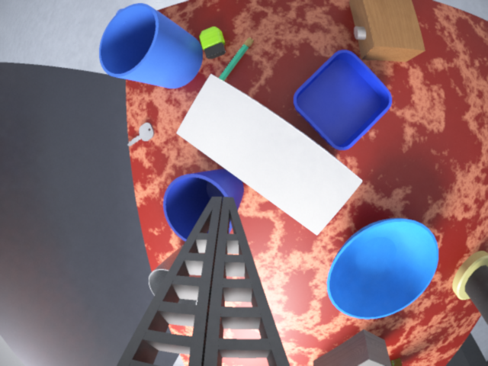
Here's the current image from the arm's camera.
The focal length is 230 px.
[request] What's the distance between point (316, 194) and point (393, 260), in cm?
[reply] 21
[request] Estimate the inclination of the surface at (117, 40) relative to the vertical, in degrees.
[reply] 0
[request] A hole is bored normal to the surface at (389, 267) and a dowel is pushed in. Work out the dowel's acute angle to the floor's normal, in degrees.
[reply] 5
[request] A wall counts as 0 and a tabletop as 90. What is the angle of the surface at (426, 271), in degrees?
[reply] 22
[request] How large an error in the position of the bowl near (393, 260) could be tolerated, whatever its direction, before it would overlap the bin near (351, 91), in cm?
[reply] 8
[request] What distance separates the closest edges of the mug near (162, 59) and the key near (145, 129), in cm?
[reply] 5
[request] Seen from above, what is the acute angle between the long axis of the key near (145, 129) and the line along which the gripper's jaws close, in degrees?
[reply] 26
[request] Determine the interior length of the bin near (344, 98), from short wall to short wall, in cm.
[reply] 8
